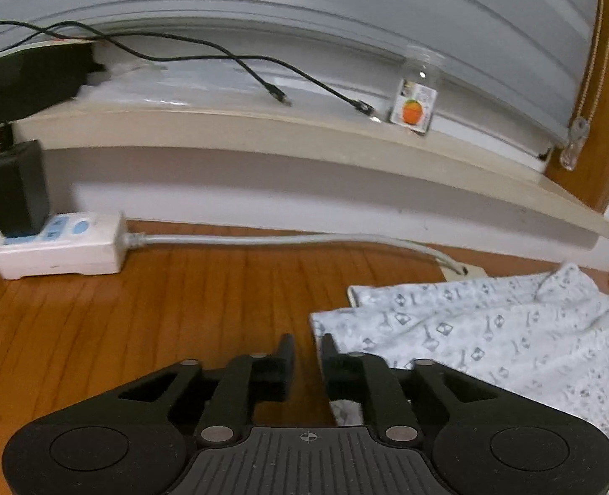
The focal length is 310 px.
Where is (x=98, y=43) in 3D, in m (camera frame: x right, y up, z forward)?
(-0.212, 0.212, 0.217)

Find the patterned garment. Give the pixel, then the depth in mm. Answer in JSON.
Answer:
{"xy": [491, 339], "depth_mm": 210}

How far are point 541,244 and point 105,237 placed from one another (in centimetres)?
52.9

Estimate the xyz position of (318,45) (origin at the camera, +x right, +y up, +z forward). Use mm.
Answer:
(13, 205, 270)

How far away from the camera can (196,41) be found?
0.785ft

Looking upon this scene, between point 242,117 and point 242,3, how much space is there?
143 mm

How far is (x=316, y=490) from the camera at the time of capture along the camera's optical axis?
0.04 m

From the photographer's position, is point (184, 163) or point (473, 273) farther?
point (473, 273)

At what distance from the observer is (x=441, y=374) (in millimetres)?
84

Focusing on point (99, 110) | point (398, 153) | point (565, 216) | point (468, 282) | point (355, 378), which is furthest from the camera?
point (565, 216)

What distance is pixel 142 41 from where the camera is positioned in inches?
8.98

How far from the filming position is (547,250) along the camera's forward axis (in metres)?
0.38

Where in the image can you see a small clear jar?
(416,104)

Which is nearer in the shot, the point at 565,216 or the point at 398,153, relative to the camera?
the point at 398,153

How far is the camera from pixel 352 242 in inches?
11.89

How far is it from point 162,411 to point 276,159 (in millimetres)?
231

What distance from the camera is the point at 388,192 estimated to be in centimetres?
29.6

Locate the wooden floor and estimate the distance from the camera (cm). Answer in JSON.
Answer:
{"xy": [155, 314], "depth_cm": 18.5}

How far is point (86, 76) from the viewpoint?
0.23m
